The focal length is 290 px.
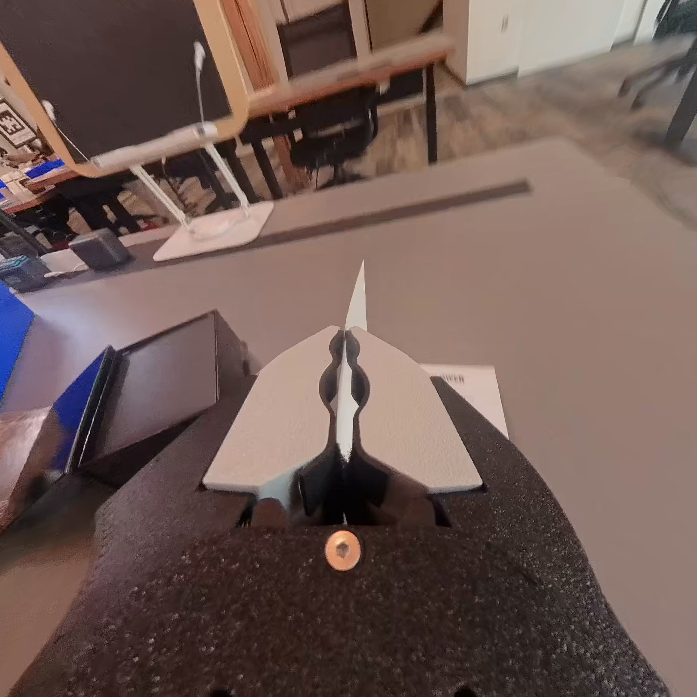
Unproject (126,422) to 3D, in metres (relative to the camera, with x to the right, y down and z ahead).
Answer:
(-0.172, 0.057, 0.227)

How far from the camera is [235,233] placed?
21.70 inches

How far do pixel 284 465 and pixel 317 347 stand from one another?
0.165ft

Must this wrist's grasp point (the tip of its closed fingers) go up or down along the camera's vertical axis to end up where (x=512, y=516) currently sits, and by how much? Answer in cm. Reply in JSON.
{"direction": "down", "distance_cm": 4.2}

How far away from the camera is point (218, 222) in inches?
23.51

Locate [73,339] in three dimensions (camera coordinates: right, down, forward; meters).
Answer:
(-0.416, -0.013, 0.443)

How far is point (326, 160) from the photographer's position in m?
1.56

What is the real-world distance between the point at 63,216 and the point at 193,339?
2784mm

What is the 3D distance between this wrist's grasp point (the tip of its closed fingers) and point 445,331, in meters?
0.16

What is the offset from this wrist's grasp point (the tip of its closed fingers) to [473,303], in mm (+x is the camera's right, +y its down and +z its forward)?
(127, -37, 148)

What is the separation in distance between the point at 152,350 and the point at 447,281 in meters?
0.31

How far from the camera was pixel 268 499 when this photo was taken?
62 mm

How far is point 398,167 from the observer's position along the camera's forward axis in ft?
8.09

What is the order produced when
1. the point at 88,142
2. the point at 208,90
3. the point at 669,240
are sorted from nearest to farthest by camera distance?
the point at 669,240 → the point at 208,90 → the point at 88,142

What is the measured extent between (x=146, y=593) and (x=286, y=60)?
2588 millimetres

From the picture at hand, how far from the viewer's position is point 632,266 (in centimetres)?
27.3

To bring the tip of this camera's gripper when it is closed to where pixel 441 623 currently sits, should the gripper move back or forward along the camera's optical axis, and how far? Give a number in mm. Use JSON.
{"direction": "back", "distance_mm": 103}

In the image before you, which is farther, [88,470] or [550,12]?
[550,12]

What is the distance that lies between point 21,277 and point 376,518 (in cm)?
85.2

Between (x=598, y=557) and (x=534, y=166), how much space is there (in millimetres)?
513

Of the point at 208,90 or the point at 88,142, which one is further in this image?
the point at 88,142

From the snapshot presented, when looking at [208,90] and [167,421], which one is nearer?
[167,421]

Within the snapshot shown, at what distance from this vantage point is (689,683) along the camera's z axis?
0.398 ft

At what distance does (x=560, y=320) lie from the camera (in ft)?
0.83

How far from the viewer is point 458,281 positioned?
31.9 cm

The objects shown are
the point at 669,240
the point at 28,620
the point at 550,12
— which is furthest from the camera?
the point at 550,12

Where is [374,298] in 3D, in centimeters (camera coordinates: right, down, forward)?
(3.0, -5.7, 33.5)
